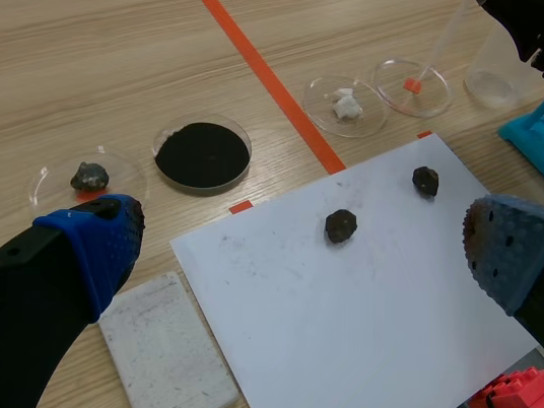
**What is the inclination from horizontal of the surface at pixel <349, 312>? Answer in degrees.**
0 degrees

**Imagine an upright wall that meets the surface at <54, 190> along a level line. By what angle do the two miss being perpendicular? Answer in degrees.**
2 degrees

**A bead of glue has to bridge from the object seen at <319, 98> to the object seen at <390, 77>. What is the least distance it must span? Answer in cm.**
0.9 centimeters

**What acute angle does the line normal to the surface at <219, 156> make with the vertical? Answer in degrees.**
2 degrees

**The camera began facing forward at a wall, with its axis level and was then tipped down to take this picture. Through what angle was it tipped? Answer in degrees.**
56 degrees

